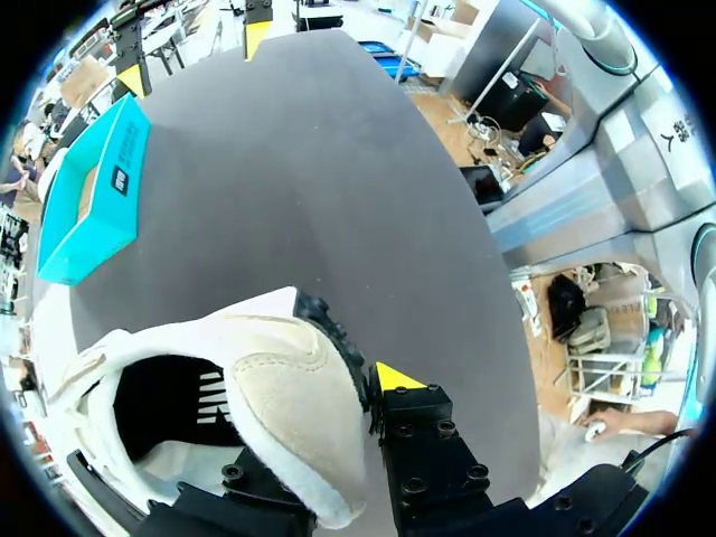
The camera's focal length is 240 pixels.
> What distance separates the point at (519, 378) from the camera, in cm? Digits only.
35.2
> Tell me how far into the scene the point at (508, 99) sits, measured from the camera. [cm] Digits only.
115.5
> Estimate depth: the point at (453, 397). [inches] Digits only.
13.0
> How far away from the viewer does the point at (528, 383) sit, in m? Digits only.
0.353
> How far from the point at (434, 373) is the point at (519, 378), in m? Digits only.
0.207
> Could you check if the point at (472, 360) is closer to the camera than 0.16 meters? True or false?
False
